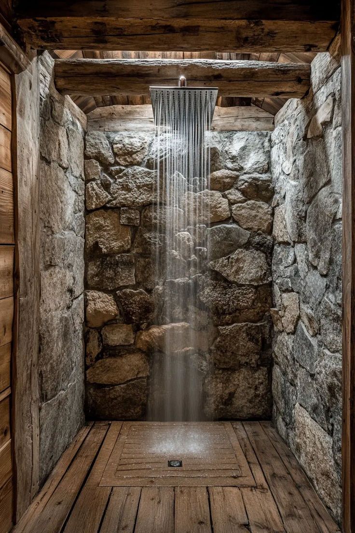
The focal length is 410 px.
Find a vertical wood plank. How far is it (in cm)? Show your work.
Position in the image: (28, 286)
Opposite edges: (19, 516), (34, 62)
Apparent span = sqrt((34 - 19)^2 + (516 - 62)^2) = 454 px
Real span ≈ 209.1 cm
Distance = focal length * real span / apparent span = 410 * 209.1 / 454 = 188.8 cm
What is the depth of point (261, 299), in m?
2.754
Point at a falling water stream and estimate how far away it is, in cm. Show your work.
Position in the image: (180, 250)
Opposite edges: (178, 418), (185, 88)
Apparent span = sqrt((185 - 178)^2 + (418 - 88)^2) = 330 px
Real span ≈ 220.7 cm
Distance = focal length * real span / apparent span = 410 * 220.7 / 330 = 274.2 cm
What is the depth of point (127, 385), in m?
2.741
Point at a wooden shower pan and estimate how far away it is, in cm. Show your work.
Position in the image: (180, 449)
Opposite edges: (110, 455), (244, 456)
Apparent span = sqrt((244 - 110)^2 + (456 - 455)^2) = 134 px
Real span ≈ 75.4 cm
Distance = focal length * real span / apparent span = 410 * 75.4 / 134 = 230.7 cm
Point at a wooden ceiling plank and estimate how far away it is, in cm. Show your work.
Position in the image: (178, 34)
Opposite edges: (23, 31), (334, 34)
Apparent span = sqrt((334 - 23)^2 + (34 - 31)^2) = 311 px
Real span ≈ 138.2 cm
Distance = focal length * real span / apparent span = 410 * 138.2 / 311 = 182.2 cm
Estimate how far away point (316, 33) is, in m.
1.804
